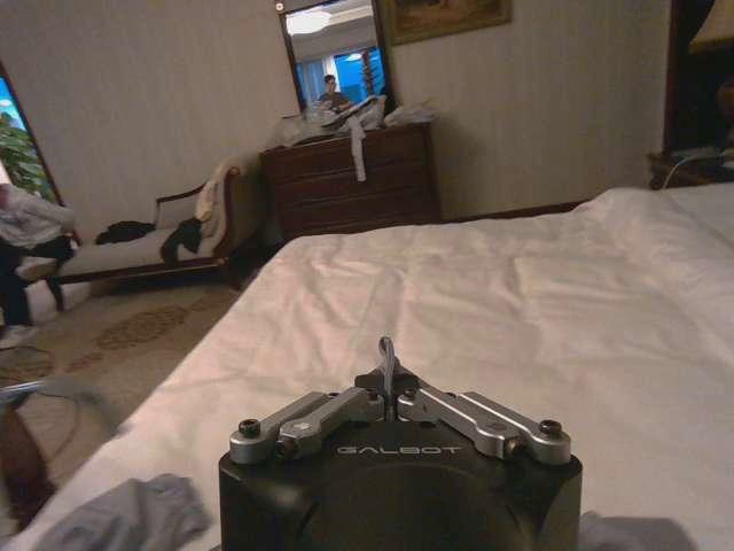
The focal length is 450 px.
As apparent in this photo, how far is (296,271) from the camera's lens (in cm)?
143.2

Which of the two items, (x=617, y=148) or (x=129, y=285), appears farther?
(x=129, y=285)

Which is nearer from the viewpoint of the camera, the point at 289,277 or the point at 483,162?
the point at 289,277

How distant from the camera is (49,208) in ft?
10.76

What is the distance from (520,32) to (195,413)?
3244mm

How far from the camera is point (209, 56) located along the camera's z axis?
3.37m

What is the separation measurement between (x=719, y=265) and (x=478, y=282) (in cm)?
47.6

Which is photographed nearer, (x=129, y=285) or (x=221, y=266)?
(x=221, y=266)

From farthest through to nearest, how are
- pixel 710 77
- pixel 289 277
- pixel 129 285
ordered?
1. pixel 129 285
2. pixel 710 77
3. pixel 289 277

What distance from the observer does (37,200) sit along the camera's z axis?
3212 mm

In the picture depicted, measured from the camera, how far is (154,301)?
3.35 metres

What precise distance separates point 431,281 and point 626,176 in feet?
9.37

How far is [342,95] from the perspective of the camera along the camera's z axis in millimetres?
3300

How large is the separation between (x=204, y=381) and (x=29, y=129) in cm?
414.5

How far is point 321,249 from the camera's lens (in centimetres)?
159.3

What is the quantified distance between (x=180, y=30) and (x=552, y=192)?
3045mm

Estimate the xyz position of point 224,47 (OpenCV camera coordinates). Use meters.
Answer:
(-1.022, -1.724, 3.325)

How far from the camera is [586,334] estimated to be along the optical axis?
808 mm

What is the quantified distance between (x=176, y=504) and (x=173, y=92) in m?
3.64

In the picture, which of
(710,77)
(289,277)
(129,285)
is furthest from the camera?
(129,285)

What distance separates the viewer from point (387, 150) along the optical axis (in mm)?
2954

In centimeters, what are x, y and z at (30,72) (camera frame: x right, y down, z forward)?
(-268.4, -167.2, 361.6)

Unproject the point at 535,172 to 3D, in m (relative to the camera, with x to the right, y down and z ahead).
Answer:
(1.305, -0.798, 3.364)
